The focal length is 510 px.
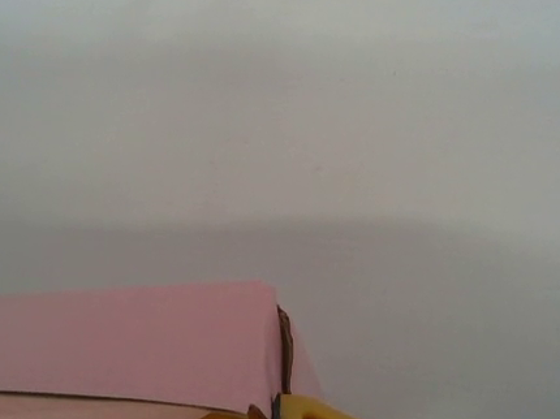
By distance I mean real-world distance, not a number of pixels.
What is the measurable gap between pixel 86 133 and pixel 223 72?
74 millimetres

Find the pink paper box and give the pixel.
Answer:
(63, 359)

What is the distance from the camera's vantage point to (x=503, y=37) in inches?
9.62

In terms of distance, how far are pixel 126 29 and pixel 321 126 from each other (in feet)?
0.411

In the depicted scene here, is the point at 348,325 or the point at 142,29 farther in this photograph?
the point at 142,29

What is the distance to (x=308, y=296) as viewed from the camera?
20.4 centimetres

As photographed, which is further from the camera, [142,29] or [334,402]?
[142,29]

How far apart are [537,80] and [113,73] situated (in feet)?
0.674

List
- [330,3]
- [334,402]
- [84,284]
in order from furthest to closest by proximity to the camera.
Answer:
[330,3], [84,284], [334,402]

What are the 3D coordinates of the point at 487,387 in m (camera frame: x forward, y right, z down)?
(0.181, 0.075, 0.064)

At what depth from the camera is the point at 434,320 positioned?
0.635 feet

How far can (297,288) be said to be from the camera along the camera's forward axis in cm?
20.6

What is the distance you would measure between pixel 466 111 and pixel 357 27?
0.071 m

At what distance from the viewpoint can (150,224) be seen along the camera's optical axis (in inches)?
8.92

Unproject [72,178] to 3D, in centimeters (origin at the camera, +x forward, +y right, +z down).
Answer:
(24.2, -9.9, -1.5)

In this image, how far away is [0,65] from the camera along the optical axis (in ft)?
0.918

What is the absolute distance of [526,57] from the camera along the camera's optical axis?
23.8 centimetres

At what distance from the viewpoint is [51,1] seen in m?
0.296
